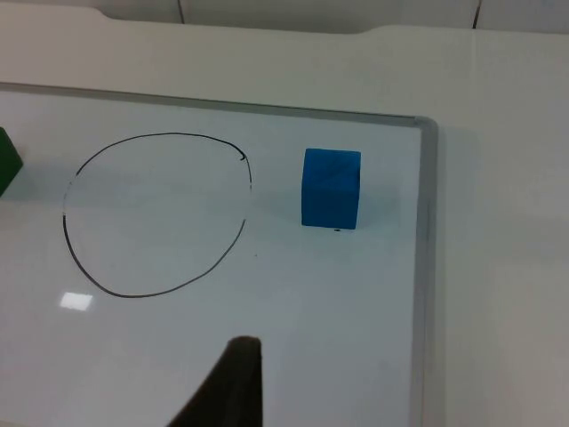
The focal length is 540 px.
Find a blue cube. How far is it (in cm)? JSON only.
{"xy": [331, 175], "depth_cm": 45.3}
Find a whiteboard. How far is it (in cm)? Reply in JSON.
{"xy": [331, 300], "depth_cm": 43.3}
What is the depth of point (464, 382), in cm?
38.7
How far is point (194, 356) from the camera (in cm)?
40.6
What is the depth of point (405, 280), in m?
0.44
